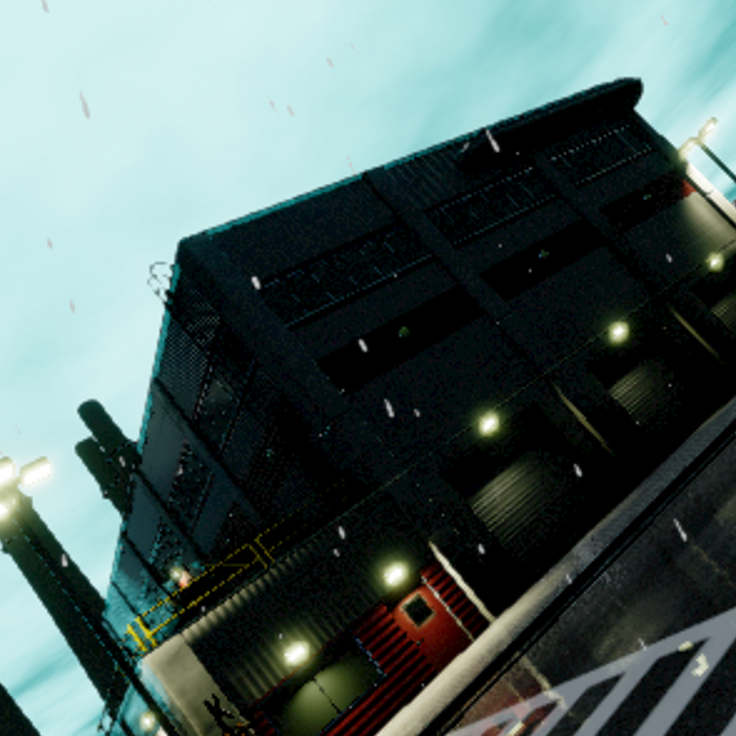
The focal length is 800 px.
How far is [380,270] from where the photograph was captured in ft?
92.3

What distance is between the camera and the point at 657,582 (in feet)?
38.9

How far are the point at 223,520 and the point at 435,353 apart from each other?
12.6 m

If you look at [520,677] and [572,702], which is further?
[520,677]

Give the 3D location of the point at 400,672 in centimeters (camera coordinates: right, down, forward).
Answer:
(86, 795, 2020)

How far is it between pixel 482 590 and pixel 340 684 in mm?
4934

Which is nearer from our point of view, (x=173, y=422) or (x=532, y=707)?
(x=532, y=707)

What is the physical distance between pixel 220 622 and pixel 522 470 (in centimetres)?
1105

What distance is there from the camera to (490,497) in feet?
80.7

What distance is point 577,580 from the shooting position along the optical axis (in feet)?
55.6

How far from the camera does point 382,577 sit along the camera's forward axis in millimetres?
21538

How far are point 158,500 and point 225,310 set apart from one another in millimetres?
15465

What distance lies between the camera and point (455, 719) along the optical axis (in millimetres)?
13981

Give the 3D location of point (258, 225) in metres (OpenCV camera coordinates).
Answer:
(-3.62, -4.65, 27.22)

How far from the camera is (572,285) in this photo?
3097 cm

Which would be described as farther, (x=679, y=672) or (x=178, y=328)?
(x=178, y=328)

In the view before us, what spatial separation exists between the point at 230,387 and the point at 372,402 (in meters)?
5.88

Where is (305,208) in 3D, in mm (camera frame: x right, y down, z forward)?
(-2124, -5466, 28419)

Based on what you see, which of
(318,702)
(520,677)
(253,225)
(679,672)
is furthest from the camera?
(253,225)

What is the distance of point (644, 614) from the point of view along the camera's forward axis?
10598mm

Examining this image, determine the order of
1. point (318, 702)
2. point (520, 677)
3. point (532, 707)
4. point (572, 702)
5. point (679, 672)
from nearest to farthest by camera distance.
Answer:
1. point (679, 672)
2. point (572, 702)
3. point (532, 707)
4. point (520, 677)
5. point (318, 702)

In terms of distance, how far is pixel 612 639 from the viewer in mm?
10717

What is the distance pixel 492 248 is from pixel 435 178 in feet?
12.2
